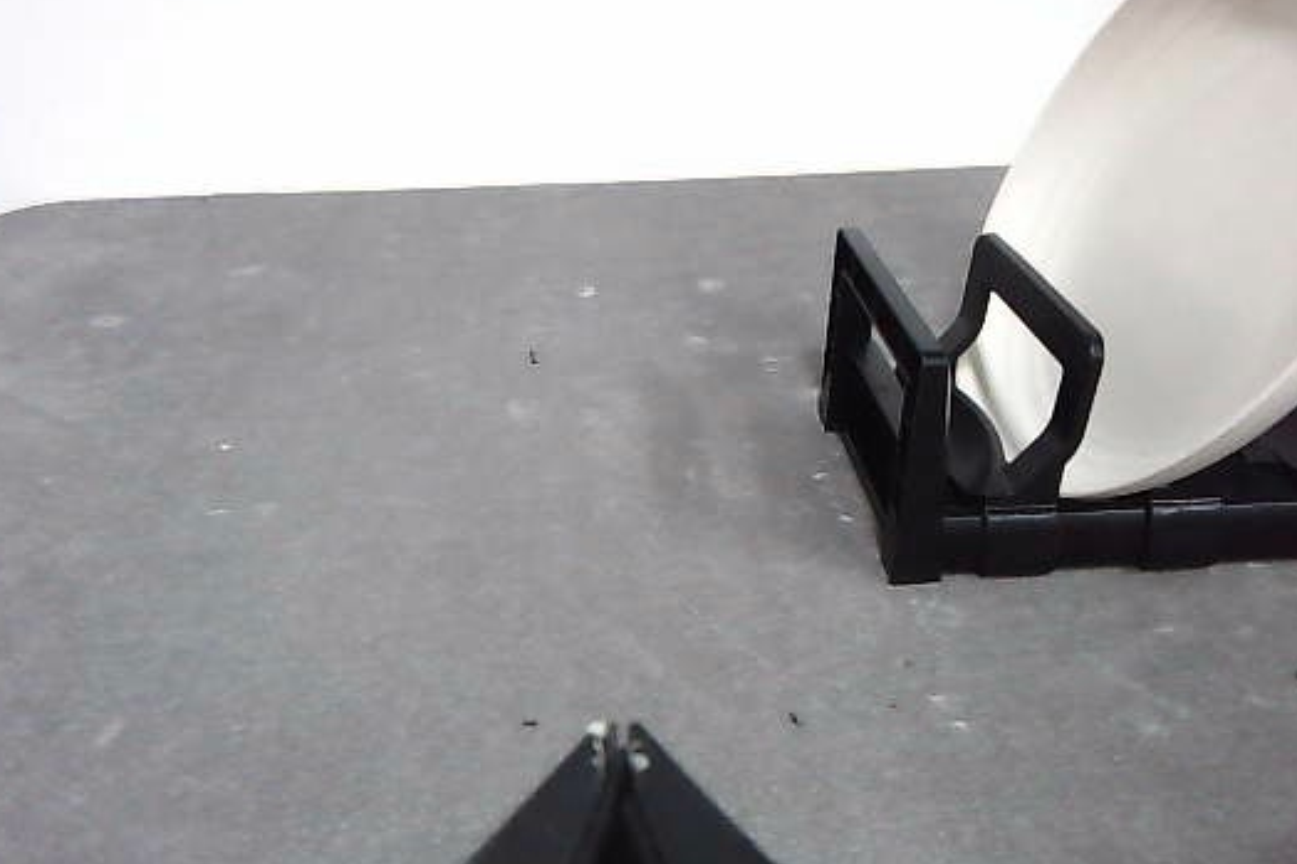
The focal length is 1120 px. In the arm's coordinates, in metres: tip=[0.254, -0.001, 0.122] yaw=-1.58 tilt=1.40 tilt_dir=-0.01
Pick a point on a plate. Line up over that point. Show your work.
Plate: at (1209, 261)
Spot straight below the gripper: below the image
Offset right in the image ≈ 0.194 m
Offset up in the image ≈ 0.259 m
Image right, in the arm's axes = (cos(yaw), sin(yaw)) = (cos(-1.58), sin(-1.58)) = (-0.009, -1.000)
Image up, in the arm's axes = (-sin(yaw), cos(yaw)) = (1.000, -0.009)
Move = offset right × image right + offset up × image up = 0.194 × (-0.009, -1.000) + 0.259 × (1.000, -0.009) = (0.257, -0.196) m
Goal = tip + move = (0.254, -0.001) + (0.257, -0.196) = (0.511, -0.197) m
Distance to move = √(0.257² + (-0.196)²) = 0.323 m
Lined up already (within 0.02 m)? 0.323 ≥ 0.02, so no
